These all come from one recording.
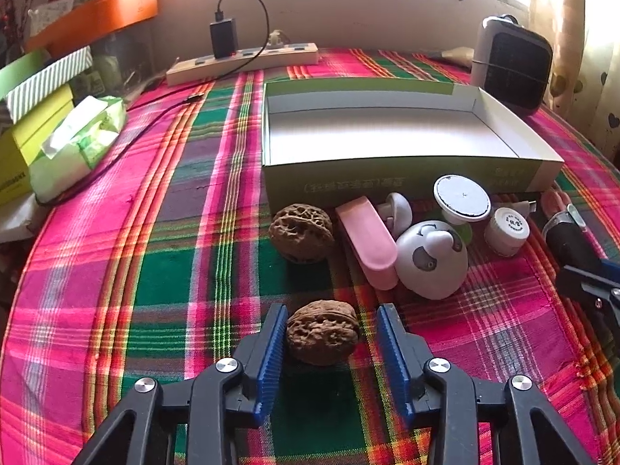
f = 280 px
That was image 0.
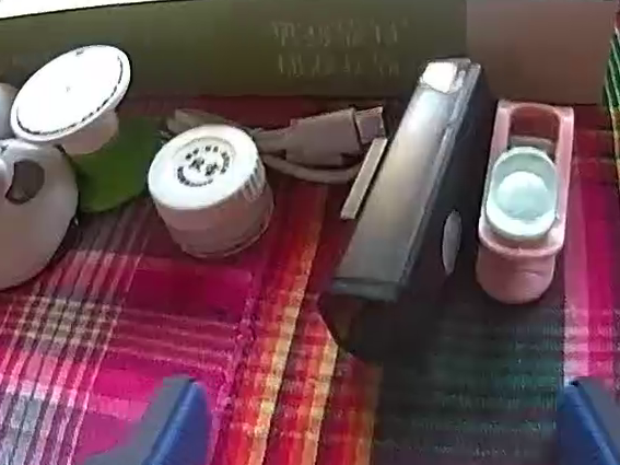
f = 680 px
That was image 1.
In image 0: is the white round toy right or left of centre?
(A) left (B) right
(B) right
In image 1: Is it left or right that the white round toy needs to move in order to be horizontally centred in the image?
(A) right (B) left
(A) right
